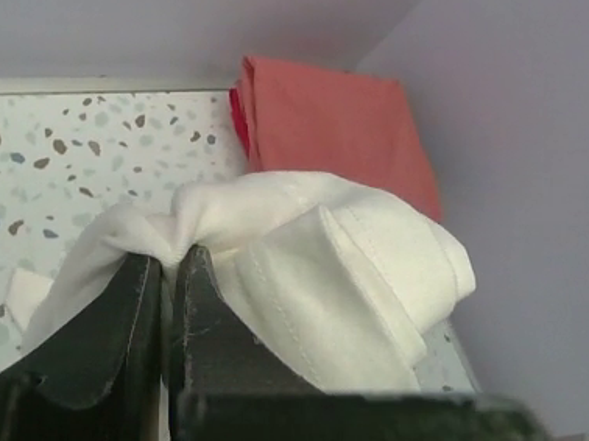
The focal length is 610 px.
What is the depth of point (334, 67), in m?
0.956
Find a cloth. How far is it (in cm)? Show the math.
Position in the image: (304, 117)
Edges: (231, 101), (424, 153)
Span in the image = sqrt((424 - 231)^2 + (153 - 101)^2) = 200 px
Real span: about 26.2 cm
Depth = focal length * real span / span in the image = 610 * 26.2 / 200 = 79.9 cm
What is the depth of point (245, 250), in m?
0.147
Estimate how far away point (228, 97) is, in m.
0.827
